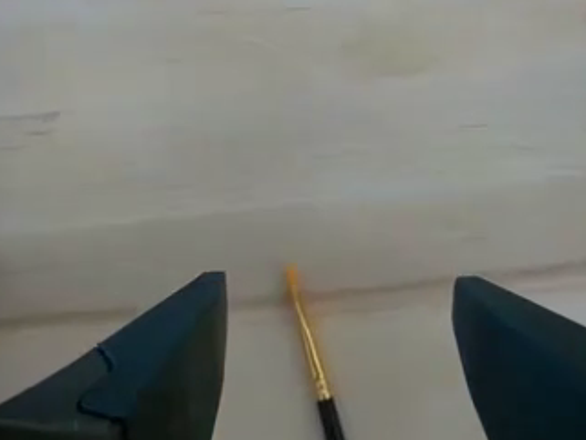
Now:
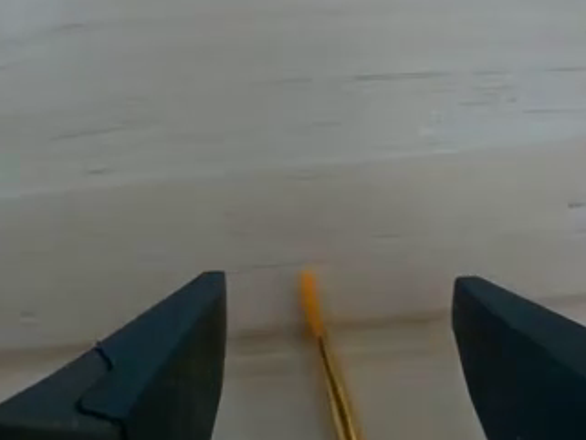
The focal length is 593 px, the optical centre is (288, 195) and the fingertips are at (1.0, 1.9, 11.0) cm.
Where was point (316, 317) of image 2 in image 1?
[295, 291]
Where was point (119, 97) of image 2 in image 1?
[183, 166]
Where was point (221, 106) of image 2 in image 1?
[242, 170]
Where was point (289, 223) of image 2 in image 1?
[278, 236]
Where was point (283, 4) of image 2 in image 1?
[281, 113]
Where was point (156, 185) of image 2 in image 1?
[202, 214]
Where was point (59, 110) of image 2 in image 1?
[150, 173]
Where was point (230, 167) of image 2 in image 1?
[245, 204]
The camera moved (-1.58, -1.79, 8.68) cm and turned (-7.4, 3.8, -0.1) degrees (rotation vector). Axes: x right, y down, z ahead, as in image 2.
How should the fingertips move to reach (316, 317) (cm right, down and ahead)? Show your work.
Match in image 1: (295, 291)
Lens distortion: small
Without the rotation = (295, 291) rotated by (7.4, -3.8, 0.1) degrees = (256, 214)
Parallax in y = 214 - 317 = -103 px
Pixels from centre = 214 - 195 = 19 px
Depth = (focal length · move down - pixels from centre · move ahead) / parallax = (593 · (-1.79) - 19 · 8.68) / (-103) = (-1061.47 - 164.92) / (-103) = -1226.39 / (-103) = 11.9 cm
Right of the camera = (x - centre x) · depth / focal length = (316 - 288) · 11.9 / 593 = 0.6 cm
Down from the camera = (y - centre y) · depth / focal length = (317 - 195) · 11.9 / 593 = 2.4 cm
Offset = (right, down, depth) - fingertips = (0.6, 2.4, 11.9) - (1.0, 1.9, 11.0) = (-0.4, 0.5, 0.9) cm
Between the fingers? maybe
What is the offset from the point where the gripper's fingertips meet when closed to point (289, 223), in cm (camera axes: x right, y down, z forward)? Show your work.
Match in image 1: (278, 236)
Lens distortion: small
Without the rotation = (278, 236) rotated by (7.4, -3.8, 0.1) degrees = (239, 159)
Parallax in y = 159 - 223 = -64 px
Pixels from centre = 159 - 195 = -36 px
Depth = (focal length · move down - pixels from centre · move ahead) / parallax = (593 · (-1.79) - (-36) · 8.68) / (-64) = (-1061.47 - (-312.48)) / (-64) = -748.99 / (-64) = 11.7 cm
Right of the camera = (x - centre x) · depth / focal length = (289 - 288) · 11.7 / 593 = 0.0 cm
Down from the camera = (y - centre y) · depth / focal length = (223 - 195) · 11.7 / 593 = 0.6 cm
Offset = (right, down, depth) - fingertips = (0.0, 0.6, 11.7) - (1.0, 1.9, 11.0) = (-1.0, -1.3, 0.7) cm
Between the fingers? maybe
